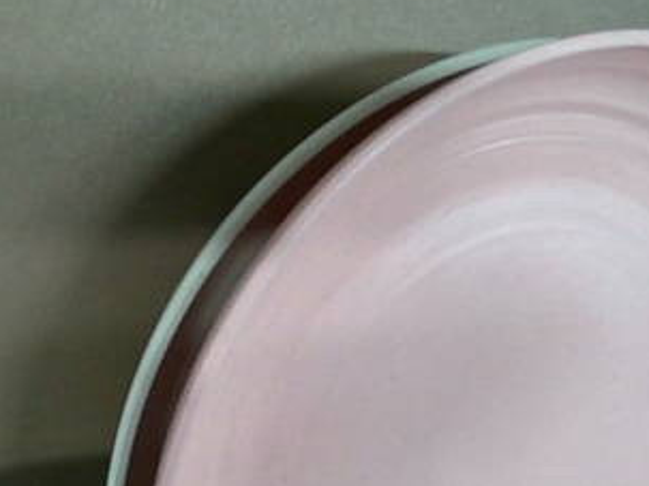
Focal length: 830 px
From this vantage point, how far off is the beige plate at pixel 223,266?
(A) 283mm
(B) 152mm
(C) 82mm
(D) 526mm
B
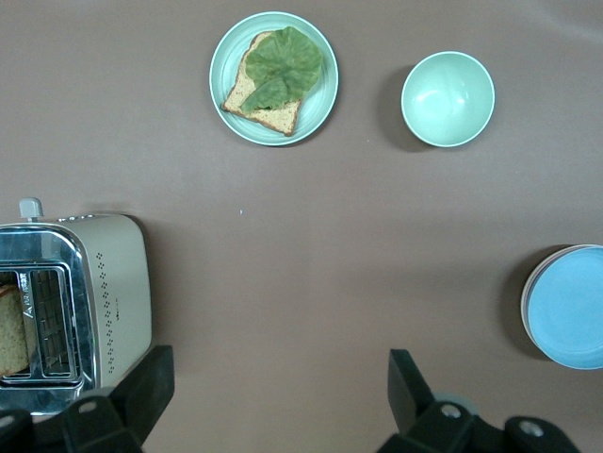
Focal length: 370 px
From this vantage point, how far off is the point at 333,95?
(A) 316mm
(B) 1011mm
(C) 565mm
C
